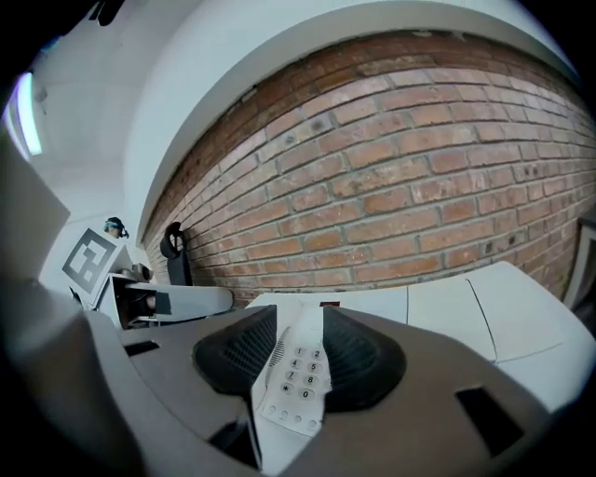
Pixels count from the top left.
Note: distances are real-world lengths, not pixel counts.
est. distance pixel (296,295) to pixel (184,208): 0.76 m.
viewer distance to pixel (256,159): 0.41 m.
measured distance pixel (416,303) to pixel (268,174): 0.51 m.
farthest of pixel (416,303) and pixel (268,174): Pixel (268,174).
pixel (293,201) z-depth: 0.39 m.
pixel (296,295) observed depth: 0.45 m.
